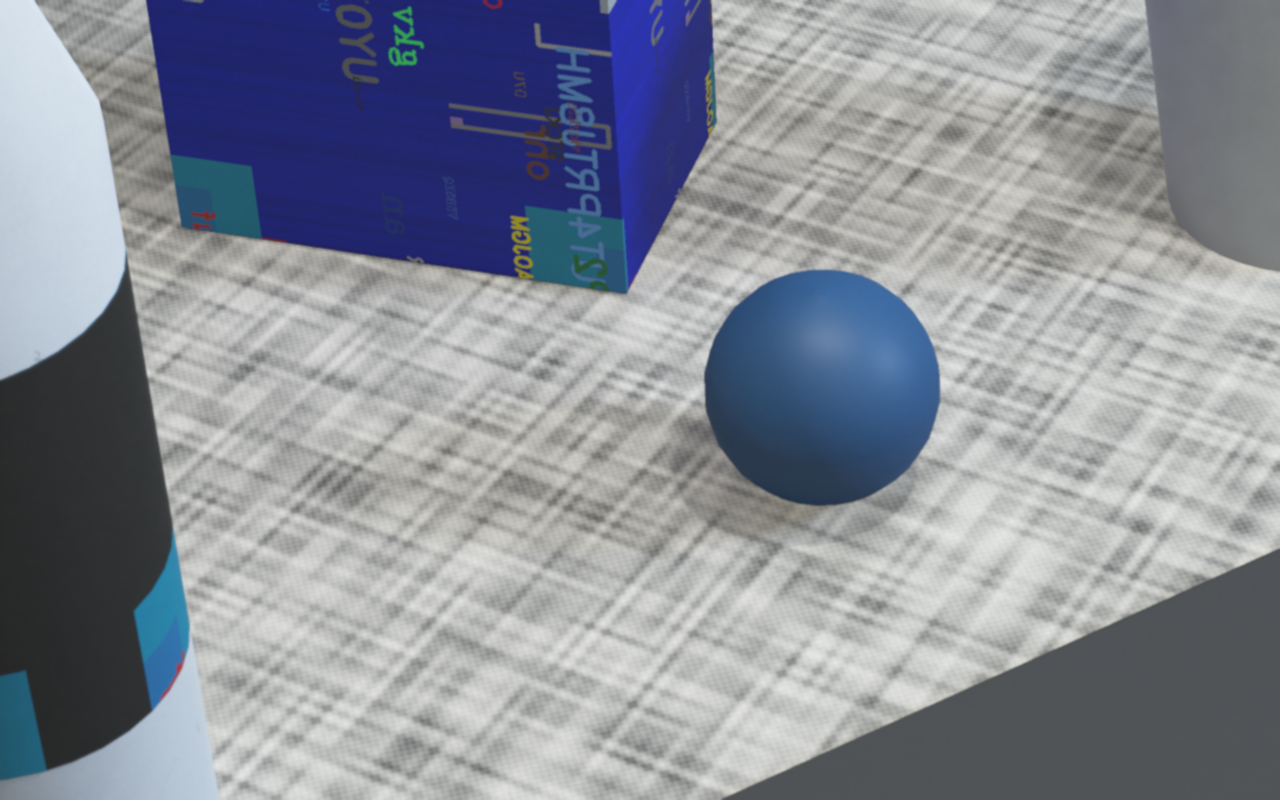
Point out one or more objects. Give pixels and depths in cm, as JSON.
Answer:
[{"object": "ball", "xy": [822, 387], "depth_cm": 63.3}]

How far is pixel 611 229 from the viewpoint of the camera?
705 mm

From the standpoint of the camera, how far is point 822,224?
0.730 meters

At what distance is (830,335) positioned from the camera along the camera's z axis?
635mm

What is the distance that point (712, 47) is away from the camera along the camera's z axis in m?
0.747

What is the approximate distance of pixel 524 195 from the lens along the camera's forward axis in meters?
0.707

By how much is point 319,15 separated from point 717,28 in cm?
12.3

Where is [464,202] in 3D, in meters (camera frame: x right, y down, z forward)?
(-0.035, -0.039, 0.712)

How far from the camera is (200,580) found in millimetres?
654

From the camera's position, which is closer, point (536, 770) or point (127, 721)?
point (127, 721)

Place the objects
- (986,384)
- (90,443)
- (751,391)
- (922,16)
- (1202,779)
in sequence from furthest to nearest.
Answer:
(922,16) → (986,384) → (751,391) → (1202,779) → (90,443)

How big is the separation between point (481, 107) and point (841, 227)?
3.20 inches

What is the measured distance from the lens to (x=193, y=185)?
0.732 m

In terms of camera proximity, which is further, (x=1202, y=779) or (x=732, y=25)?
(x=732, y=25)

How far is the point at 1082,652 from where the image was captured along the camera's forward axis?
2.000ft

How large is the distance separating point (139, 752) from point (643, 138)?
193 mm

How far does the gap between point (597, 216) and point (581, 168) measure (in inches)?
0.44

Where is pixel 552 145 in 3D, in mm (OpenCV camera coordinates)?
(-17, -49, 697)
